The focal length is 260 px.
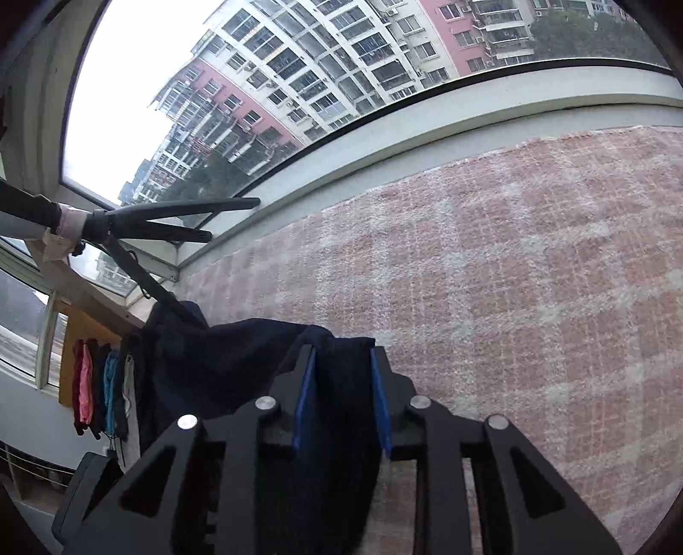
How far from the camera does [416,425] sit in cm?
7.3

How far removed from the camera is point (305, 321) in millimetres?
202

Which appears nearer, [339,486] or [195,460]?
[195,460]

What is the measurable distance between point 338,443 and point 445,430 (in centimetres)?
7.9

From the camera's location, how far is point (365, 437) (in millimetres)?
121

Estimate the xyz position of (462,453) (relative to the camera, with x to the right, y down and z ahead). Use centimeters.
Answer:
(3.7, 5.2, 6.2)

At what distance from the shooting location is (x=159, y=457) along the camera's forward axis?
2.01 inches

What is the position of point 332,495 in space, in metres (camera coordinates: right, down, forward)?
(-0.005, 0.117, 0.110)

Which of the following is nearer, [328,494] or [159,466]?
[159,466]

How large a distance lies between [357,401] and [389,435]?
5.8 cm

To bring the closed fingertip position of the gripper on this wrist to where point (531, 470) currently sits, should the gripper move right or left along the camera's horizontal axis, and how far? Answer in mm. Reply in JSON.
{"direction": "right", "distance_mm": 51}

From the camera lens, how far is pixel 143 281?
0.201 m

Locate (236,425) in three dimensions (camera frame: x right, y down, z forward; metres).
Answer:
(-0.031, 0.043, 0.066)

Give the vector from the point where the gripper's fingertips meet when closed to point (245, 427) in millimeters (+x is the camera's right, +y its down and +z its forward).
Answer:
(-29, 6, -64)

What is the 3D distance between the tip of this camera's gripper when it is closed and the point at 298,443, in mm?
65

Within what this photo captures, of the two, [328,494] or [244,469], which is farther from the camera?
[328,494]

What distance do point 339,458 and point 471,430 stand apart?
8.5 centimetres

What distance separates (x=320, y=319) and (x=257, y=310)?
7.9 centimetres

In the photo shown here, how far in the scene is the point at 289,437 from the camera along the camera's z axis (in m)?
0.067

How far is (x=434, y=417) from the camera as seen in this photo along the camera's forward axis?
0.071m

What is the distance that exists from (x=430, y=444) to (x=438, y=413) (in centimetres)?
1.5

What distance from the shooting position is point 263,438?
0.214 ft

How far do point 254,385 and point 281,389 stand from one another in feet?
0.383

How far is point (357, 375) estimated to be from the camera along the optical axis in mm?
130
